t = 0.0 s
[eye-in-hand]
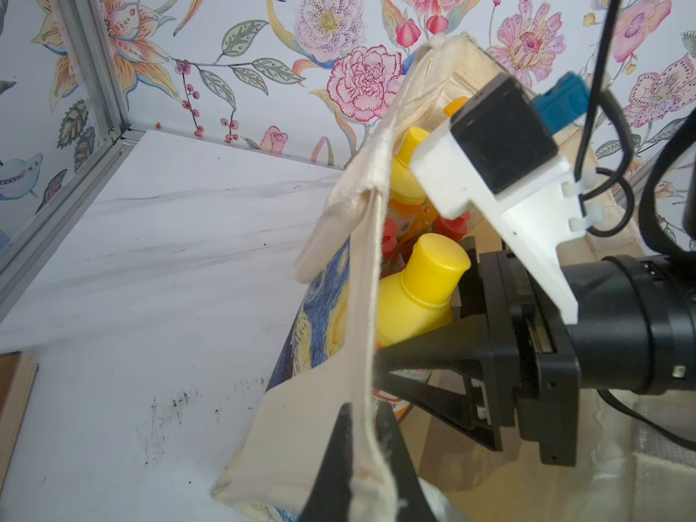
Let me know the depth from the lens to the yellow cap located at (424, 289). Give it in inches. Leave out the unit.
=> 5.4
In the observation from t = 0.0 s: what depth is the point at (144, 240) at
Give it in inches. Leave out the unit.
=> 16.0
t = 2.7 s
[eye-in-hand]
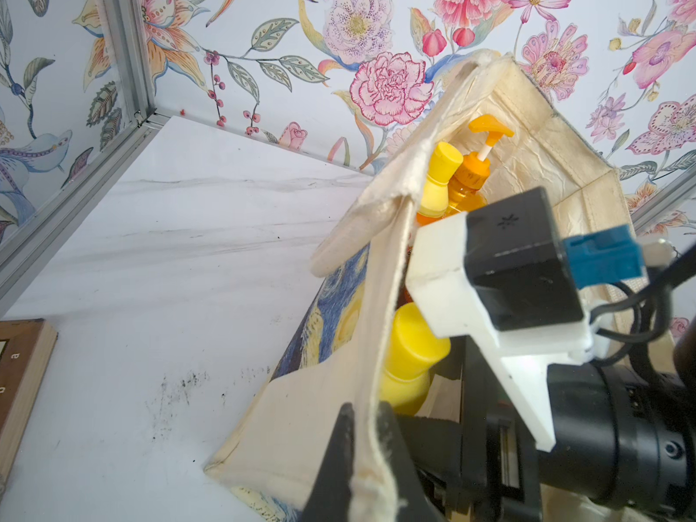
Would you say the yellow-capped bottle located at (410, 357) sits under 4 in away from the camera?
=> Nope.
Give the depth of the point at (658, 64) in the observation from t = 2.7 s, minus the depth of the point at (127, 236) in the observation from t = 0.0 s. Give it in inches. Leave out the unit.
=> 4.1
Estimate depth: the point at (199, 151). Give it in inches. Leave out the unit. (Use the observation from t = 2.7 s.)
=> 20.4
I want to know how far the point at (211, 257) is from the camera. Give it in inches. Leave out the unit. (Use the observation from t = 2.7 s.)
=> 16.0
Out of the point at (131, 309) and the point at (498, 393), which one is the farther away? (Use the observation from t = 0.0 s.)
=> point at (131, 309)
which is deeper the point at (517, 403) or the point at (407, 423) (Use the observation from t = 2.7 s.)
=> point at (407, 423)
